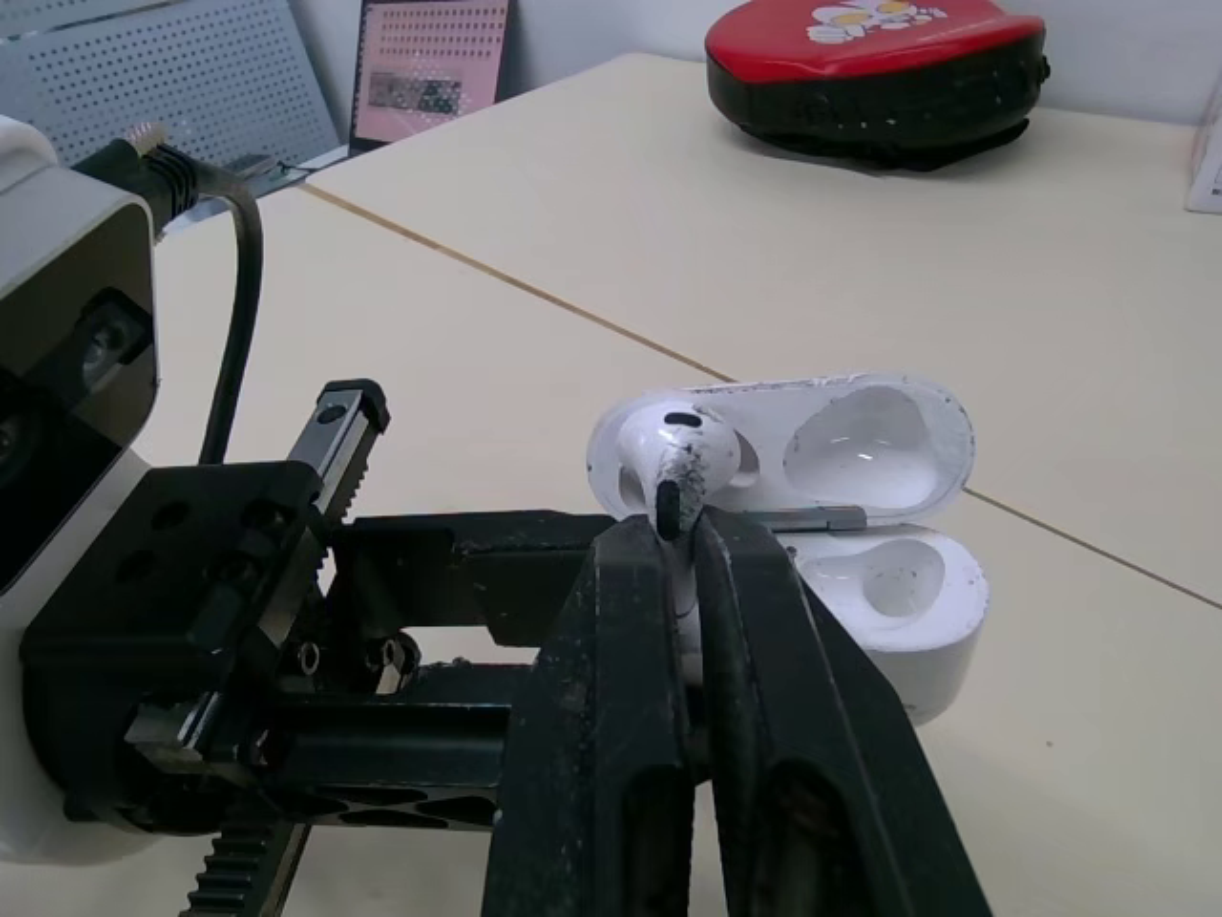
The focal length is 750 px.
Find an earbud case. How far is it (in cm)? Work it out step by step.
Pixel: (850, 457)
Endpoints: (687, 390), (987, 594)
Size in pixels = sqrt((987 - 687)**2 + (594 - 390)**2) = 363 px
Actual size ~ 4.8 cm
Depth = focal length * actual size / size in pixels = 750 * 4.8 / 363 = 9.9 cm
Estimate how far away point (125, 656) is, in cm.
9.9
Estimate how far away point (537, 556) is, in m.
0.12
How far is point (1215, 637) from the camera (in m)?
0.21
